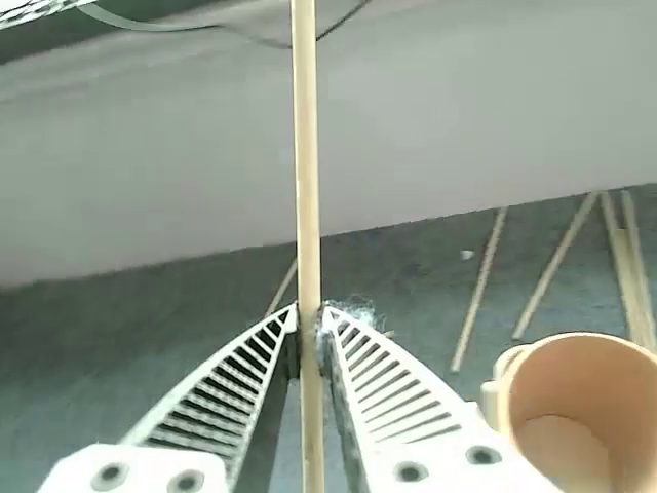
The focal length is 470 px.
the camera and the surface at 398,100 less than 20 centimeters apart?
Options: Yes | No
No
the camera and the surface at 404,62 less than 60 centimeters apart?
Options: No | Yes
Yes
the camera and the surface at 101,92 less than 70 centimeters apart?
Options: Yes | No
Yes
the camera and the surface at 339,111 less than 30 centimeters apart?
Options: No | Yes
No
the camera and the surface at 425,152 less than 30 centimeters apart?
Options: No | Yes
No
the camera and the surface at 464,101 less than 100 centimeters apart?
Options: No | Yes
Yes
